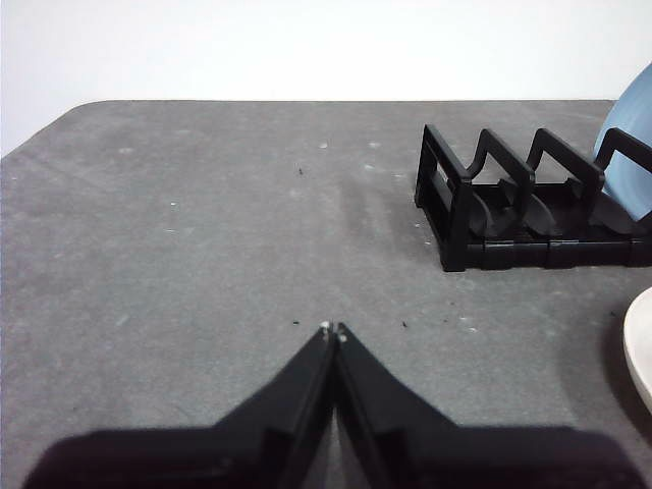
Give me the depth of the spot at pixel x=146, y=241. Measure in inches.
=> ~15.2 in.
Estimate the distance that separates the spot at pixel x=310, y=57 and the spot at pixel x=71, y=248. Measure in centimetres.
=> ~48.9 cm.
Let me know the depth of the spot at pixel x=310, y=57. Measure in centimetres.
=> ~72.4 cm.
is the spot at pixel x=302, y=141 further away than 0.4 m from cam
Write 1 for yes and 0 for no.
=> 1
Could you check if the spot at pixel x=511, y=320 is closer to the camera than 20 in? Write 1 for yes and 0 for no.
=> 1
